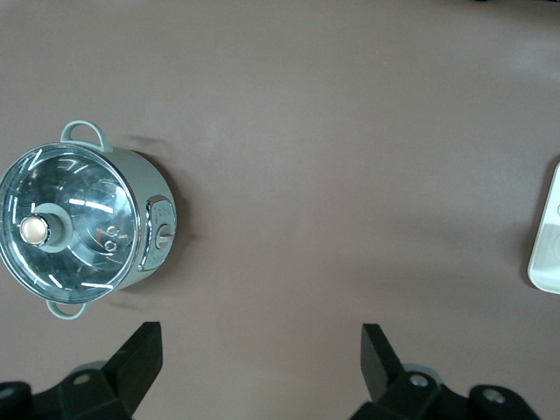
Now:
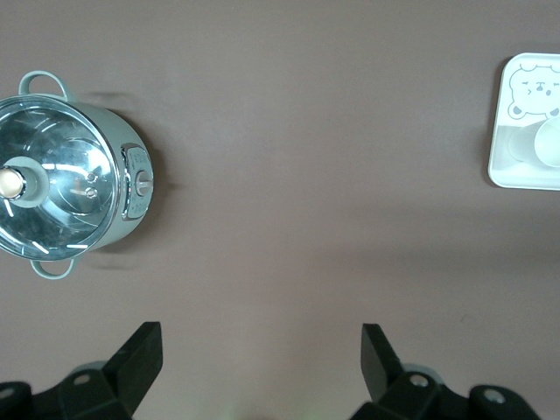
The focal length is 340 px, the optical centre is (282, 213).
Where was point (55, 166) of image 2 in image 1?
[85, 203]
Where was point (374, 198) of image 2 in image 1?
[397, 279]
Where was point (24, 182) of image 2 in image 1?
[48, 230]
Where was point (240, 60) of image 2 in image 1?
[277, 122]
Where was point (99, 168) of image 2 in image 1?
[122, 212]
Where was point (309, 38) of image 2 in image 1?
[350, 108]
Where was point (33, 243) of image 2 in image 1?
[54, 282]
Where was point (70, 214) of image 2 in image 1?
[91, 253]
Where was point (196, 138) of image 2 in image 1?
[223, 193]
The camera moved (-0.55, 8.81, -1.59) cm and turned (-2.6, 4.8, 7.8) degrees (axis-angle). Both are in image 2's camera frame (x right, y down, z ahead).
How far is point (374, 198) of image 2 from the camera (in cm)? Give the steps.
Match in image 1: (397, 279)
Lens distortion: small
Corrected for the turn = (397, 279) rotated by (2.6, -4.8, -7.8) degrees = (372, 248)
Shift in y = 248 - 198 = 50 px
Pixels from centre = 248 - 213 = 35 px
Depth = (focal length · move down - pixels from centre · move ahead) / shift = (340 · 8.81 - 35 · (-1.59)) / 50 = (2995.4 - (-55.65)) / 50 = 3051.05 / 50 = 61.0 cm
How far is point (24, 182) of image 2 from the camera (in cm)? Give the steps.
Match in image 1: (48, 230)
Lens distortion: small
Corrected for the turn = (48, 230) rotated by (2.6, -4.8, -7.8) degrees = (8, 251)
Shift in y = 251 - 182 = 69 px
Pixels from centre = 251 - 213 = 38 px
Depth = (focal length · move down - pixels from centre · move ahead) / shift = (340 · 8.81 - 38 · (-1.59)) / 69 = (2995.4 - (-60.42)) / 69 = 3055.82 / 69 = 44.3 cm
